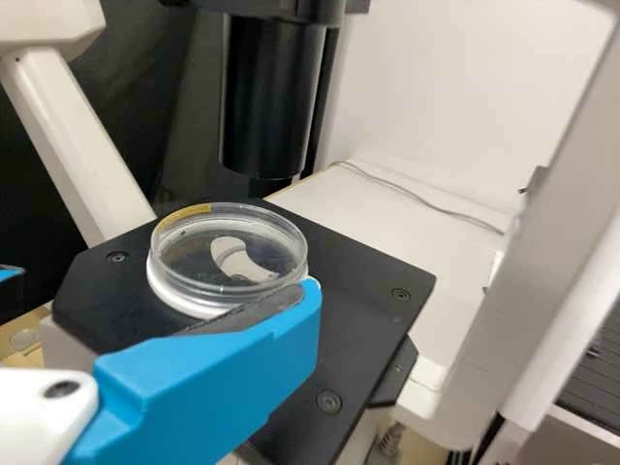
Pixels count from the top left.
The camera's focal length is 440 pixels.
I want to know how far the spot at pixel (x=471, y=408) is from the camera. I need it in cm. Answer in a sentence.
In this image, the depth of the spot at pixel (x=471, y=408) is roughly 20.7 cm.
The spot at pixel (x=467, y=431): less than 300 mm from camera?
Yes
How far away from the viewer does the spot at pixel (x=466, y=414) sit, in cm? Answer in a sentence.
The estimated depth of the spot at pixel (x=466, y=414) from the camera is 20.9 cm.
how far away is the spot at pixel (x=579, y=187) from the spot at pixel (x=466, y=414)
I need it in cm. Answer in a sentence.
The distance from the spot at pixel (x=466, y=414) to the spot at pixel (x=579, y=187) is 12.1 cm.
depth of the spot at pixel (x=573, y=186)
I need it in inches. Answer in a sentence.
The z-distance from the camera to the spot at pixel (x=573, y=186) is 5.8 in.
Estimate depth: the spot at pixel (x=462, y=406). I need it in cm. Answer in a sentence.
The distance between the lens and the spot at pixel (x=462, y=406) is 20.9 cm.
